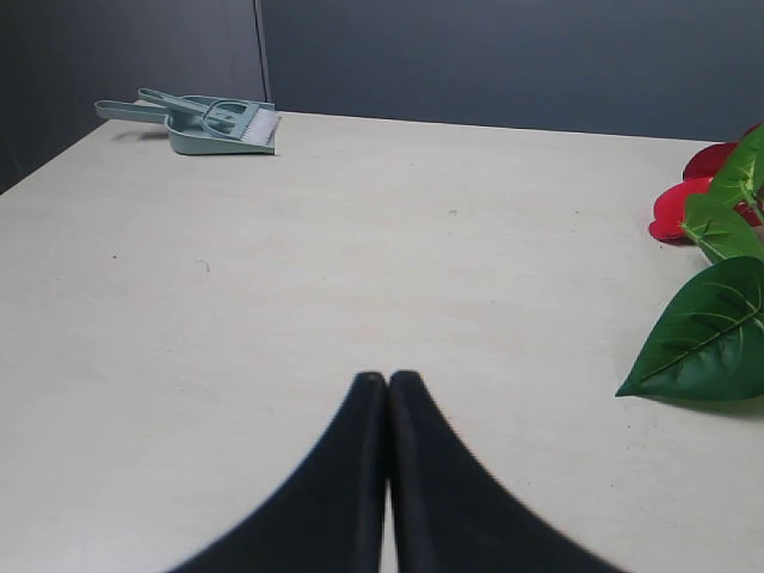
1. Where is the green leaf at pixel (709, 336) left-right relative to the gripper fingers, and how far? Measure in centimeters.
Something like 18.4 cm to the right.
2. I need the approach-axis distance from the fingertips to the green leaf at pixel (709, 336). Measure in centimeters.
19.8 cm ahead.
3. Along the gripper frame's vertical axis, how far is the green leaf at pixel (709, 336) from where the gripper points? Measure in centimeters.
Go 8.6 cm down.
